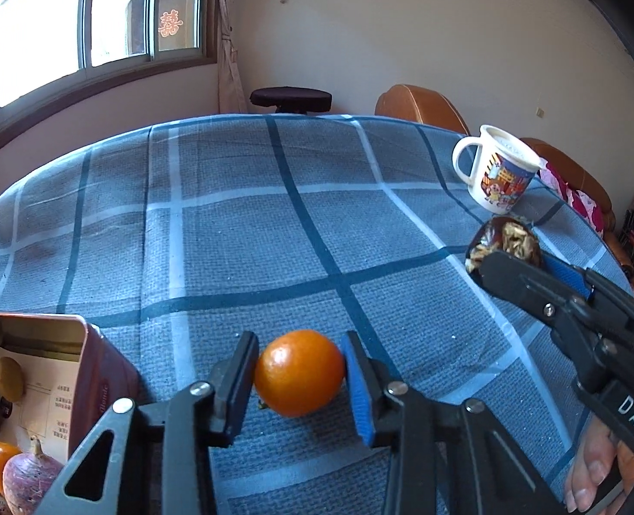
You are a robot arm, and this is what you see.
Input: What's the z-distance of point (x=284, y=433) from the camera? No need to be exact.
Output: About 0.10m from the camera.
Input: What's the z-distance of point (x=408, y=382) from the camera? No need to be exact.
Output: About 0.13m from the camera.
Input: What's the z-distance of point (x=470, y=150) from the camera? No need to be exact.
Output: About 0.31m from the camera.
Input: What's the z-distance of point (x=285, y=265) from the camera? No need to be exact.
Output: About 0.18m from the camera.
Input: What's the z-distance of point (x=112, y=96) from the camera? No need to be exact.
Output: About 0.81m from the camera.
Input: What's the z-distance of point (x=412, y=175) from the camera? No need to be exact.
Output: About 0.30m from the camera.
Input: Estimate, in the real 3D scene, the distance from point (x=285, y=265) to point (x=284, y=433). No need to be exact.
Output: Estimated: 0.11m.
